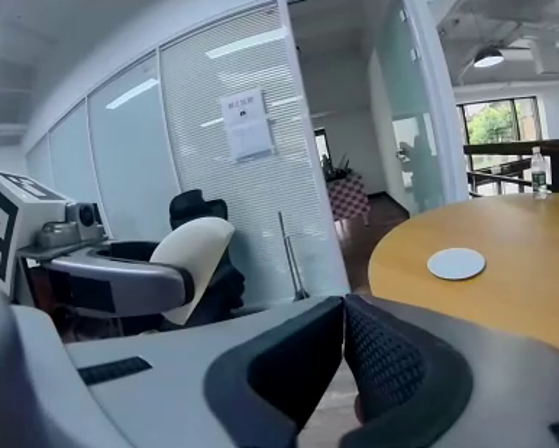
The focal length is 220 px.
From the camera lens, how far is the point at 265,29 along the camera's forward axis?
1247mm

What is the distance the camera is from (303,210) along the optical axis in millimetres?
1569

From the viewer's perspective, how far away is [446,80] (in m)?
0.990

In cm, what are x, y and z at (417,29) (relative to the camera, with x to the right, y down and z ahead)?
(88.2, -136.6, 94.3)

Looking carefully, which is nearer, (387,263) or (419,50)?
(387,263)

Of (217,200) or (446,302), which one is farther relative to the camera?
(217,200)

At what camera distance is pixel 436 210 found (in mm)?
838

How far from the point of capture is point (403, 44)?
1174mm

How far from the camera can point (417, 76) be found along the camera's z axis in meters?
1.137

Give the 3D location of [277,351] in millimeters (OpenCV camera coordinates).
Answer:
(-3, 44, 74)

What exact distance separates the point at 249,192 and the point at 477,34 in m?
5.312

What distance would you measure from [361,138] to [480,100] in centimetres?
326.6

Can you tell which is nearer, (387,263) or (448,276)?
(448,276)

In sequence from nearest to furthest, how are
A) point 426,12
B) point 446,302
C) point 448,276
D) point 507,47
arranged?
point 446,302, point 448,276, point 426,12, point 507,47

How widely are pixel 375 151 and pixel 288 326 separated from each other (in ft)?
14.838

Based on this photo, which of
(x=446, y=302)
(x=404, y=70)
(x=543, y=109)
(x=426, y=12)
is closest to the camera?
(x=446, y=302)

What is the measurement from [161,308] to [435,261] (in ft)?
2.026

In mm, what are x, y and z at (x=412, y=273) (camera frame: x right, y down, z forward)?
(348, 147, 520)

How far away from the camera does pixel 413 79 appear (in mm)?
1222

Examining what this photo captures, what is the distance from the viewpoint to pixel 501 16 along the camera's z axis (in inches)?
57.25

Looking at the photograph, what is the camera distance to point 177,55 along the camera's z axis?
1466mm

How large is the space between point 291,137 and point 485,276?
1.359 metres

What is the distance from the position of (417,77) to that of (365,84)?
2.948 metres
